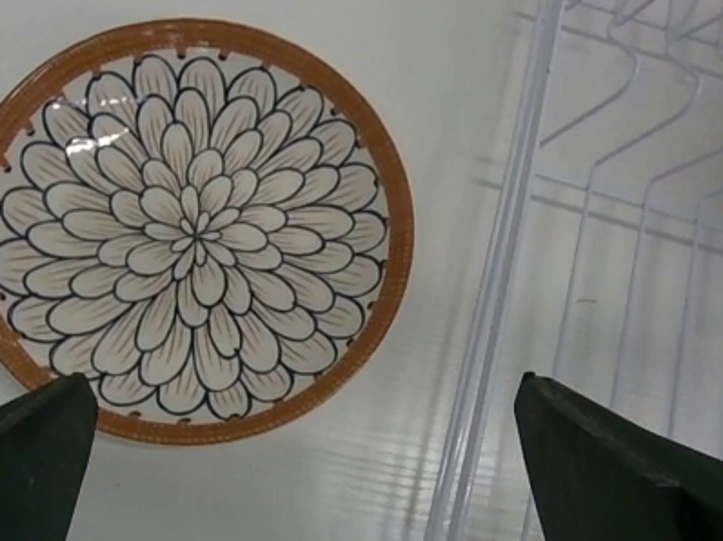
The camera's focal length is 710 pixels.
Question: How far does the camera sit from the spot at pixel (435, 126)? (in cm) Round it.
Answer: About 39 cm.

Question: Of the spot at pixel (33, 131) and the spot at pixel (482, 182), which one is farther from the camera?
Answer: The spot at pixel (482, 182).

Question: Measure the straight-line distance from the spot at pixel (482, 182) to the spot at pixel (435, 126). (in cm) Round it.
Answer: About 4 cm.

Question: The spot at pixel (649, 471) — depth? (in cm) Round it.
Answer: About 9 cm.

Question: What's nearer the camera in this picture, the spot at pixel (366, 391) or the spot at pixel (507, 48)?
Answer: The spot at pixel (366, 391).

Question: Depth of the spot at pixel (527, 226) from the viewer? (in cm) Round it.
Answer: About 39 cm.

